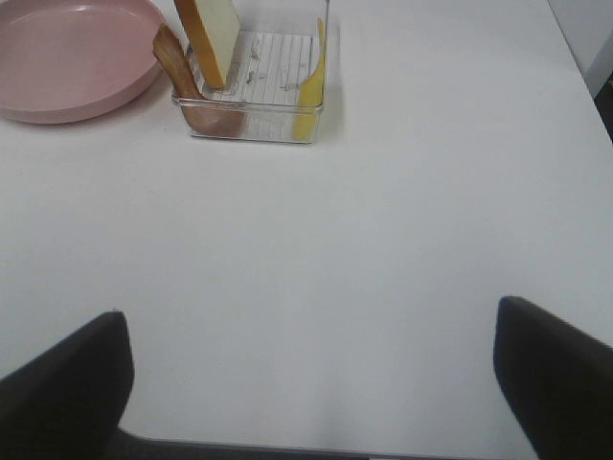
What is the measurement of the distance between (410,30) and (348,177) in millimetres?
240

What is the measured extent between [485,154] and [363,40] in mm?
201

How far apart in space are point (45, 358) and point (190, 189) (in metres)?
0.330

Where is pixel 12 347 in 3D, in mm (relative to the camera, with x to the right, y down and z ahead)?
(-201, 92, 331)

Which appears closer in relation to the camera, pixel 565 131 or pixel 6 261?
pixel 6 261

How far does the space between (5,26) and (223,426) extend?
479mm

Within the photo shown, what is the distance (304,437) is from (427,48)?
429 millimetres

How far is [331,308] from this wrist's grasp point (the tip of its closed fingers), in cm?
23.8

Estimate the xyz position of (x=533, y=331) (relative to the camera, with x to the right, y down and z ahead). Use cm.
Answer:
(4.8, 2.5, 10.2)

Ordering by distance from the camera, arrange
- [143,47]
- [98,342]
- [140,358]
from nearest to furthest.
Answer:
[98,342] < [140,358] < [143,47]

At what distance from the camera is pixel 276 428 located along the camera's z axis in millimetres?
306

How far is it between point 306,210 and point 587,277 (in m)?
0.227

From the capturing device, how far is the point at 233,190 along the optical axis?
0.417m

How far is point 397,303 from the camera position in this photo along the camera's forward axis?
1.174ft

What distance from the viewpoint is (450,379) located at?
0.327 meters

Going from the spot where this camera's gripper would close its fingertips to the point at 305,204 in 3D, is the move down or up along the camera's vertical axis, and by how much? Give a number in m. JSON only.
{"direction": "up", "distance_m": 0.039}

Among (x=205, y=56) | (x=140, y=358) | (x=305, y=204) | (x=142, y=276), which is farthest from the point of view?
(x=205, y=56)

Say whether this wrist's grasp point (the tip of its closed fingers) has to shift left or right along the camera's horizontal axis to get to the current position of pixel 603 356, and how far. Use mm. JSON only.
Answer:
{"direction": "right", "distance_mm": 54}

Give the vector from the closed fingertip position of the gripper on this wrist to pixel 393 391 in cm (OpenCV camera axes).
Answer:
(5.7, 8.8, 20.1)

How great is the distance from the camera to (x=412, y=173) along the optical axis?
17.07 inches

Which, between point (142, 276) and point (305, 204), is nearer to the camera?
point (142, 276)

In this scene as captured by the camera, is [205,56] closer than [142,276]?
No

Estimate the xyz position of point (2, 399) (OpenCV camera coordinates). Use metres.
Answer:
(-0.050, 0.031, 0.080)

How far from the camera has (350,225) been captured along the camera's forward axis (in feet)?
1.306

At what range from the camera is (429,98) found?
19.46 inches

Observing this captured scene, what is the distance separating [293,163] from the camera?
43.7 centimetres

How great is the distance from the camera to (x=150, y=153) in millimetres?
438
